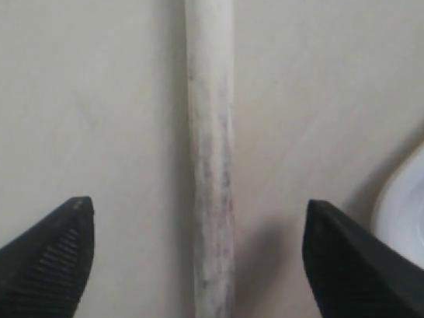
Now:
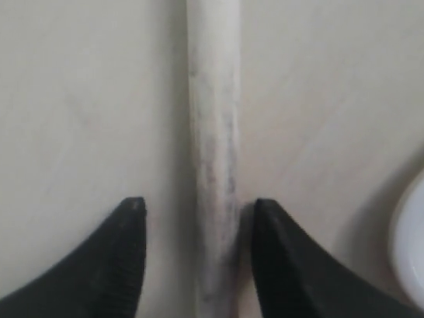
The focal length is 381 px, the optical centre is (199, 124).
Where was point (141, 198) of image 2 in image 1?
moved
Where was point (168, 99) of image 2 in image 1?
[169, 102]
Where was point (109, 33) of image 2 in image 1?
[117, 43]
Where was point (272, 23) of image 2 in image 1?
[263, 34]
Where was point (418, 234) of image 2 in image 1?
[397, 224]
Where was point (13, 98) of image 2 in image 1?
[31, 101]
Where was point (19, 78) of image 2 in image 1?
[36, 83]
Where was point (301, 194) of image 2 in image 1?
[291, 188]
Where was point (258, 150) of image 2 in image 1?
[251, 148]
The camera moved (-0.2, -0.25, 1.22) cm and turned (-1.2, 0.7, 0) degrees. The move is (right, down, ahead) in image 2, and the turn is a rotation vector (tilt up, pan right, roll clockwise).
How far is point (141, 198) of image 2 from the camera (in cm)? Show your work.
Same point in image 1: it moved, so can't triangulate
Estimated depth ≈ 11.3 cm
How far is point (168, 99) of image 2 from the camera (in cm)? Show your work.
Same point in image 1: (169, 102)
Lens distortion: small
Without the rotation = (169, 102) rotated by (1.2, -0.7, 0) degrees = (164, 94)
Shift in y = 94 − 99 = -5 px, too small to triangulate
Estimated depth ≈ 11.3 cm
